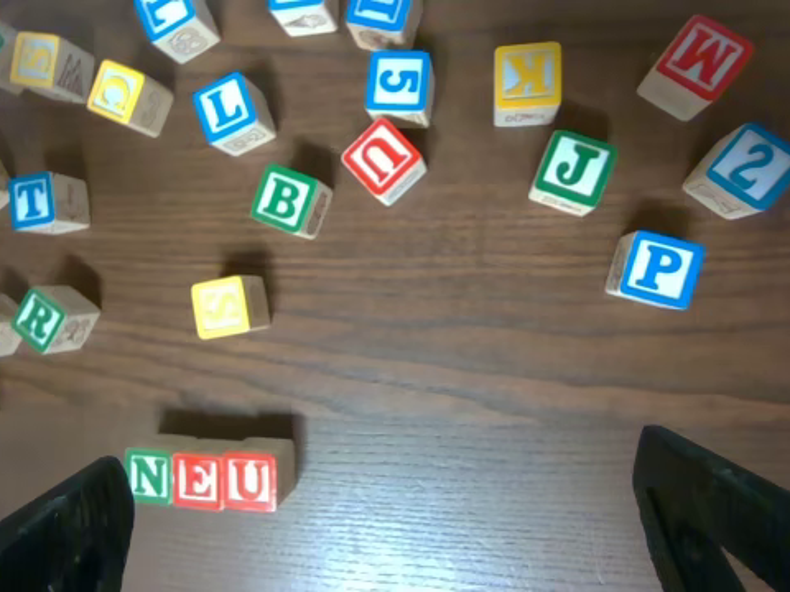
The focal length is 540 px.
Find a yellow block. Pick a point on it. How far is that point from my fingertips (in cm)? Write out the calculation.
Where the fingertips would meet: pixel (364, 489), depth ≈ 9.5 cm
Yellow block: pixel (525, 63), depth ≈ 25.0 cm
Forward = object depth − fingertip depth = 25.0 − 9.5 = 15.5 cm
Right of the fingertips ≈ 7.6 cm
Down from the fingertips ≈ -14.3 cm
Distance = √(forward² + right² + down²) = √(15.5² + 7.6² + (-14.3)²) = 22.4 cm
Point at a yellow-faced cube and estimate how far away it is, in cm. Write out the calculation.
Position in the image: (229, 298)
Opposite edges: (195, 312), (265, 300)
Apparent span = √((265 − 195)² + (312 − 300)²) = 71 px
Physical span ≈ 3.8 cm
Distance from the camera = focal length × physical span / apparent span = 540 × 3.8 / 71 = 28.9 cm
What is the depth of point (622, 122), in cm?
27.0
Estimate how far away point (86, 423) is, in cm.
33.8
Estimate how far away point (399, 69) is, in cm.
26.3
